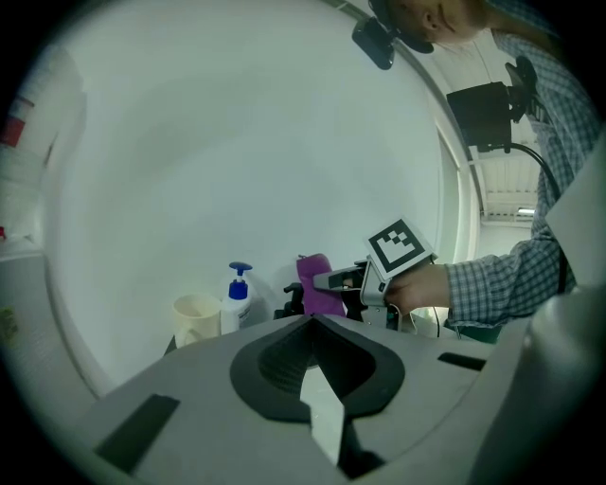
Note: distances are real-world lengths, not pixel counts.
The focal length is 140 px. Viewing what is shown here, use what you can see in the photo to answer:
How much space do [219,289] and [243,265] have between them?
0.09 metres

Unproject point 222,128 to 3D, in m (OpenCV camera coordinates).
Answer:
(-0.168, -0.232, 0.220)

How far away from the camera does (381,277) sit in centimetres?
16.0

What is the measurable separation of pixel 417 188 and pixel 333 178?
471 millimetres

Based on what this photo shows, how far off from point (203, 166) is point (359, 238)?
40.8cm

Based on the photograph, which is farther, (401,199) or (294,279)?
(401,199)

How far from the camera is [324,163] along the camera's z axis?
322 mm

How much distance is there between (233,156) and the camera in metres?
0.24

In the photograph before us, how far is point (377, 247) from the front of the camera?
0.570ft

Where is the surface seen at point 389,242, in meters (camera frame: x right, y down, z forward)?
(0.107, 0.000, 0.167)

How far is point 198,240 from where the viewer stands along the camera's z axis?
0.754 ft

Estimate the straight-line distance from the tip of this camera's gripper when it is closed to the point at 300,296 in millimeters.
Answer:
204

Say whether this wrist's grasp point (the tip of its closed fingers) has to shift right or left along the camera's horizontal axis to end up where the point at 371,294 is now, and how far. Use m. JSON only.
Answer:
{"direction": "right", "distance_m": 0.074}

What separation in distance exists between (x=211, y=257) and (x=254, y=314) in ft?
0.51

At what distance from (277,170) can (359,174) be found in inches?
9.21

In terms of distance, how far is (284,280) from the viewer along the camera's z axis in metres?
0.31

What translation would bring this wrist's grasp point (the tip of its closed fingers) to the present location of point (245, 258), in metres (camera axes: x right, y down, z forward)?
(-0.128, -0.022, 0.161)

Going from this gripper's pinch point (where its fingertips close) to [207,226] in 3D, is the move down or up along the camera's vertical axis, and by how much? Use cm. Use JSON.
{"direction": "up", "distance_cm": 8.3}

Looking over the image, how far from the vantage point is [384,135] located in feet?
1.35

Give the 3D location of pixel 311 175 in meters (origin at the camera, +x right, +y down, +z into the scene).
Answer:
(0.012, -0.154, 0.311)

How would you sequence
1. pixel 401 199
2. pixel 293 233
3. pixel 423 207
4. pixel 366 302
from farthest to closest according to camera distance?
pixel 423 207 > pixel 401 199 > pixel 293 233 > pixel 366 302

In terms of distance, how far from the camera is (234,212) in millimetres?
253

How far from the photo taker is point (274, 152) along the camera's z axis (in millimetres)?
270

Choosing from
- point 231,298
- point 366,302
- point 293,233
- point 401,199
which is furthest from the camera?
point 401,199

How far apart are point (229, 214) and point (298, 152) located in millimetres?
202

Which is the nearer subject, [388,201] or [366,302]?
[366,302]

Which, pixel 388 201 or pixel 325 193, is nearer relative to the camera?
pixel 325 193
